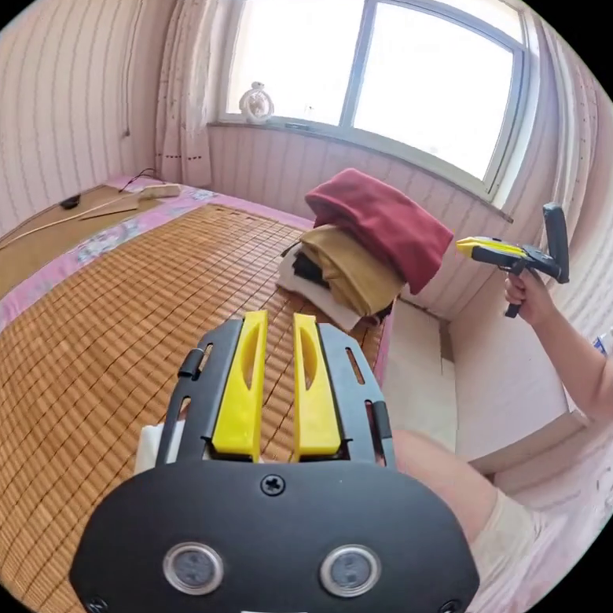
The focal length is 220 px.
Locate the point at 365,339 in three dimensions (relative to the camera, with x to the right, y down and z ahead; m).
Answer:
(0.134, 0.073, 0.492)

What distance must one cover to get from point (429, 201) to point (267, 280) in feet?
3.857

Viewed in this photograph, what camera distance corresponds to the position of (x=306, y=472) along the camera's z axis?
0.048 meters

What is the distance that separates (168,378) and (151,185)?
1283 millimetres

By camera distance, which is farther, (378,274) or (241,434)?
(378,274)

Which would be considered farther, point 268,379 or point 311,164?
point 311,164

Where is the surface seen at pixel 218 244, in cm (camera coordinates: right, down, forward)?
(-27.9, -20.4, 66.1)

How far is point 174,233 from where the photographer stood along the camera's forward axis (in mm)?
662

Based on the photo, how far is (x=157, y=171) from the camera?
134.5 cm

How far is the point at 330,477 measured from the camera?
0.155ft

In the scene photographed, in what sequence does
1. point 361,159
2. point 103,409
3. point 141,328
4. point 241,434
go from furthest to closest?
point 361,159, point 141,328, point 103,409, point 241,434

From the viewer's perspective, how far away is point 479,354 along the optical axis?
44.03 inches

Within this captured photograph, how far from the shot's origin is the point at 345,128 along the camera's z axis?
1163 millimetres

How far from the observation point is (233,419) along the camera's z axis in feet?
0.211

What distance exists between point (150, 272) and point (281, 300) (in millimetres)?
372

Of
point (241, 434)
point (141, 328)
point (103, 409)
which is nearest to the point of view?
point (241, 434)

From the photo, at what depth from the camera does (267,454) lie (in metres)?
0.285

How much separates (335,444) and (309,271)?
45.1cm

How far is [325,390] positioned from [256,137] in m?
1.654

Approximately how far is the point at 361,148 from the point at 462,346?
4.631ft

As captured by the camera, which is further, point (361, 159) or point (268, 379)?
point (361, 159)

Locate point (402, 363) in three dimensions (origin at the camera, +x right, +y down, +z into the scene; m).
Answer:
(0.580, 0.333, 1.239)

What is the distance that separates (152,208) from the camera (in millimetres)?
783
